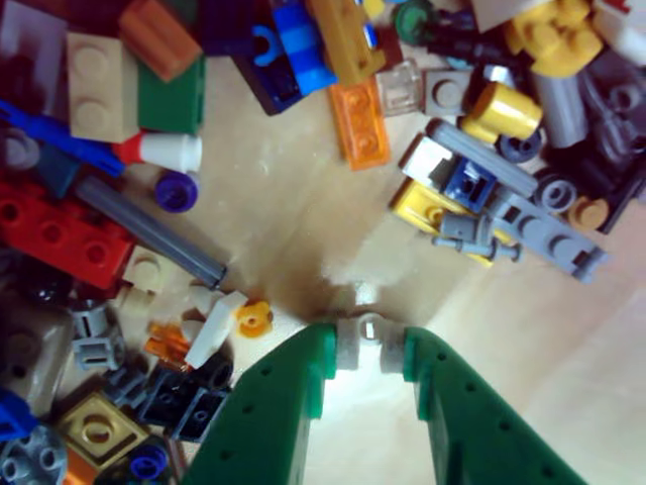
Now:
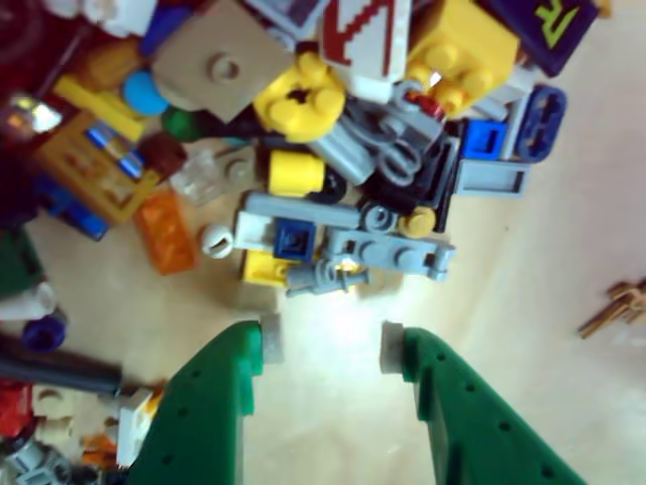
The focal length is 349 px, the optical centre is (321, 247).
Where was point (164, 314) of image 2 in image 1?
[294, 219]
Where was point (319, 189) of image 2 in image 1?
[525, 137]
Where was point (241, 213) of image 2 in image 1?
[424, 139]
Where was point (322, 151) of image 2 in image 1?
[550, 95]
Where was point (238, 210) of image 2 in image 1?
[422, 135]
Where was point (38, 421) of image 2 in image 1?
[123, 287]
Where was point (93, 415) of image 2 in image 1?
[175, 302]
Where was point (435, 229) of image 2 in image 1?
[600, 229]
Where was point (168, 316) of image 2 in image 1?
[297, 223]
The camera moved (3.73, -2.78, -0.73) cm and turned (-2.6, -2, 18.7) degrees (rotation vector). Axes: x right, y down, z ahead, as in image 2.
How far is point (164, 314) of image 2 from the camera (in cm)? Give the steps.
Match in image 1: (294, 219)
Lens distortion: small
Corrected for the turn = (294, 219) rotated by (2.6, 2, -18.7) degrees = (296, 212)
Parallax in x = 296 - 164 = 132 px
Pixels from centre = 296 - 321 = -25 px
Depth = (focal length × move right - pixels from centre × move ahead) / parallax = (349 × 3.73 - (-25) × (-0.73)) / 132 = (1301.77 - 18.25) / 132 = 1283.52 / 132 = 9.7 cm
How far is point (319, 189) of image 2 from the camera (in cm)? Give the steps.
Match in image 1: (525, 137)
Lens distortion: small
Corrected for the turn = (525, 137) rotated by (2.6, 2, -18.7) degrees = (495, 53)
Parallax in x = 495 - 319 = 176 px
Pixels from centre = 495 - 321 = 174 px
Depth = (focal length × move right - pixels from centre × move ahead) / parallax = (349 × 3.73 - 174 × (-0.73)) / 176 = (1301.77 - (-127.02)) / 176 = 1428.79 / 176 = 8.1 cm
